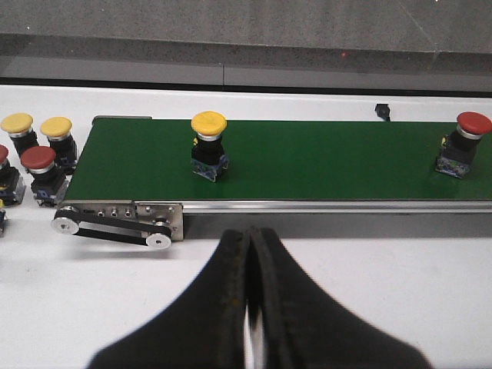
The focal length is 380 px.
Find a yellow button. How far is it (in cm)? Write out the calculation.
Location: (207, 123)
Edge pixels: (191, 123), (226, 123)
Size in pixels = 226 - 191 = 35 px
Actual size ≈ 3.7 cm
Distance from the camera = focal length · actual size / size in pixels = 380 · 3.7 / 35 = 40.2 cm
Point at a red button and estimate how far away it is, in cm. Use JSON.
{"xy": [38, 157], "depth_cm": 44.7}
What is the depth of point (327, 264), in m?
0.45
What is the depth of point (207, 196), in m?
0.42
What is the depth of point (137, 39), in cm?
62.9
